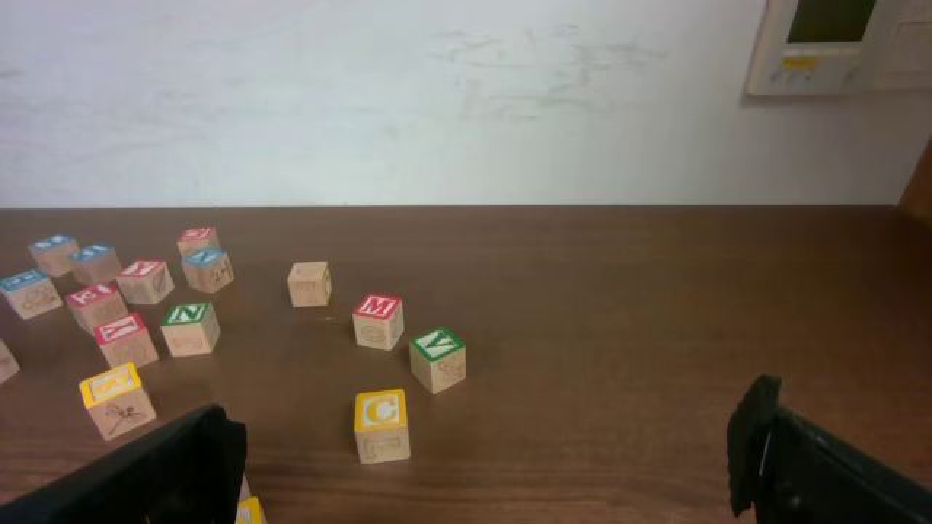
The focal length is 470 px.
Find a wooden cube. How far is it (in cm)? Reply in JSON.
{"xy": [118, 405], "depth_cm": 30.0}
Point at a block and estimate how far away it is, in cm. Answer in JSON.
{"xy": [383, 444], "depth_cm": 28.2}
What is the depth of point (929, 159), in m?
0.59
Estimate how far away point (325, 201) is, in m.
0.63
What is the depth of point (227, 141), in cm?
58.7
